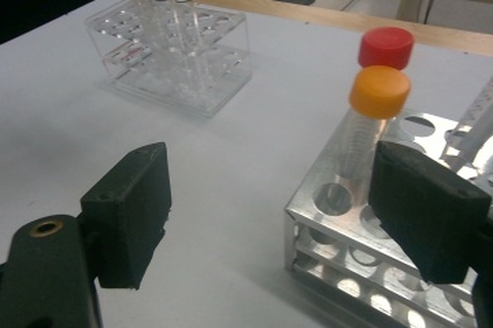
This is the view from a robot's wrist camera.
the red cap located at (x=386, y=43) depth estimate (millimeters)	120
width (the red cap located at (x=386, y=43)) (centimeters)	2
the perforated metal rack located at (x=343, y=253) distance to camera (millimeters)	156
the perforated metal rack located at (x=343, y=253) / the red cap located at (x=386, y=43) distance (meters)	0.10
